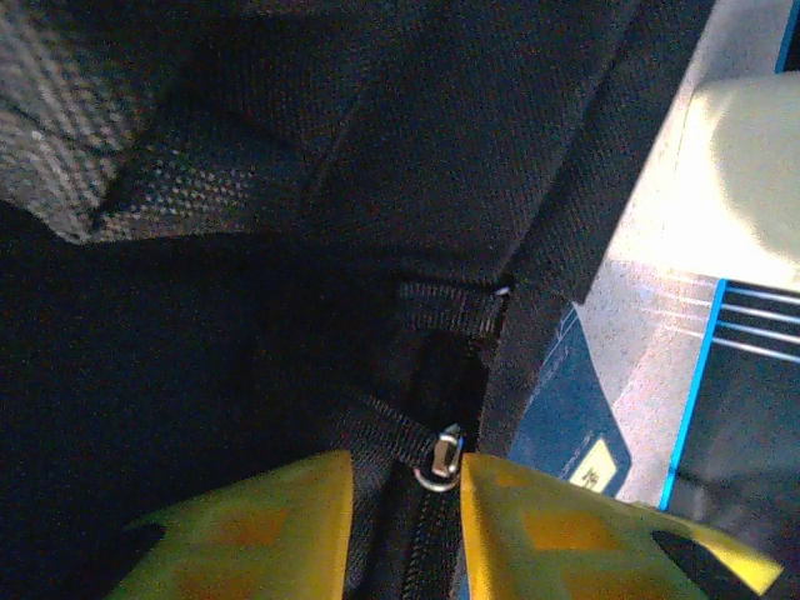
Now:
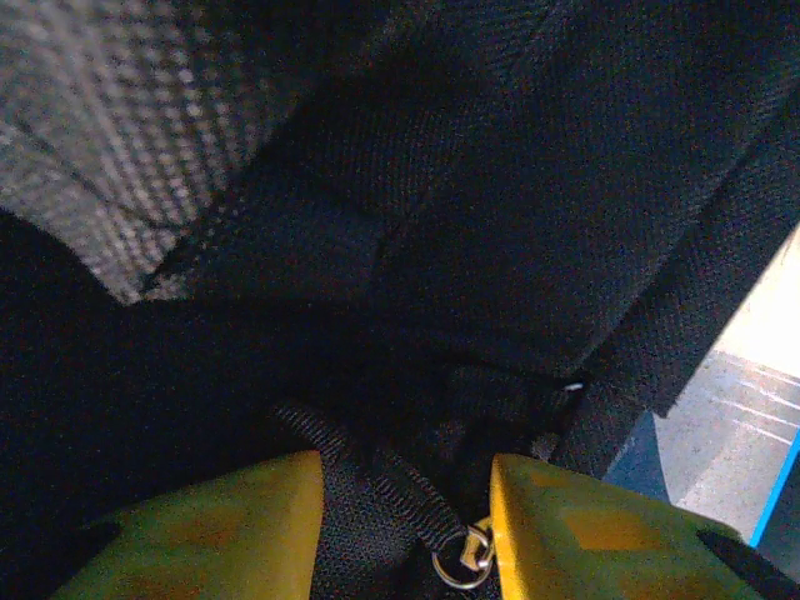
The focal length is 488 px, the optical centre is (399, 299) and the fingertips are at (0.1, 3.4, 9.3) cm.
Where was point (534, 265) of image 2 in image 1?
[447, 183]
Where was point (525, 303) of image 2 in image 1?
[446, 218]
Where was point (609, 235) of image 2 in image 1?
[508, 146]
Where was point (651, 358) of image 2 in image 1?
[564, 252]
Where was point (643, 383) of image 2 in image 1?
[560, 277]
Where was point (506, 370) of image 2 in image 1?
[444, 282]
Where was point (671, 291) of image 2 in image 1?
[571, 187]
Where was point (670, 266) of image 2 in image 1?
[566, 166]
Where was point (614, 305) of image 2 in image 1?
[523, 209]
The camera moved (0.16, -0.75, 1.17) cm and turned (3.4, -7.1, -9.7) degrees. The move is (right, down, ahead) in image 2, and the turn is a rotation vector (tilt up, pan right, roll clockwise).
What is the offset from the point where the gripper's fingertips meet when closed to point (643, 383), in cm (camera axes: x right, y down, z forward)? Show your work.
In image 1: (560, 277)
Lens distortion: small
Corrected for the turn = (560, 277) rotated by (-3.4, 7.1, 9.7) degrees = (629, 340)
Shift in y = 340 − 383 = -43 px
Pixels from centre = 340 − 299 = 41 px
Depth = (focal length × move down − pixels from centre × move ahead) ÷ shift = (488 × (-0.75) − 41 × 1.17) ÷ (-43) = (-366 − 47.97) ÷ (-43) = -413.97 ÷ (-43) = 9.6 cm
Right of the camera = (x − centre x) × depth ÷ focal length = (643 − 399) × 9.6 ÷ 488 = 4.8 cm
Down from the camera = (y − centre y) × depth ÷ focal length = (383 − 299) × 9.6 ÷ 488 = 1.7 cm
Offset = (right, down, depth) − fingertips = (4.8, 1.7, 9.6) − (0.1, 3.4, 9.3) = (4.7, -1.7, 0.3) cm
Between the fingers? maybe
